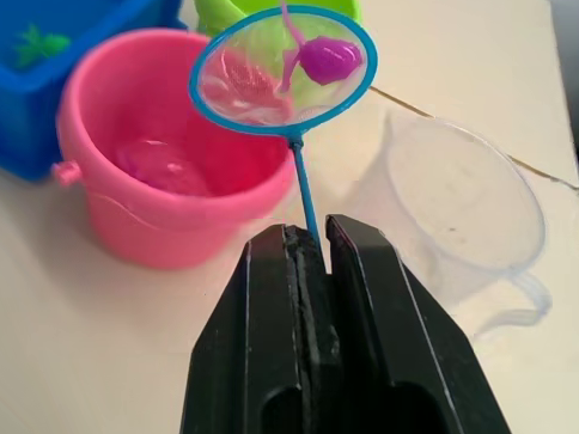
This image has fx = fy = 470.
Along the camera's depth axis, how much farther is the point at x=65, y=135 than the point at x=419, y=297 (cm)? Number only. 13.3
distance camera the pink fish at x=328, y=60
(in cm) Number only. 18.8
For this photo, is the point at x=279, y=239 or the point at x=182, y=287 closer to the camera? point at x=279, y=239
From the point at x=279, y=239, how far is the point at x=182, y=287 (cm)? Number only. 18.4
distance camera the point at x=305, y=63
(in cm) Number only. 19.1
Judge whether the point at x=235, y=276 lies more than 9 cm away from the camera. no
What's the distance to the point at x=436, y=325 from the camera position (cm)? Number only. 6.4
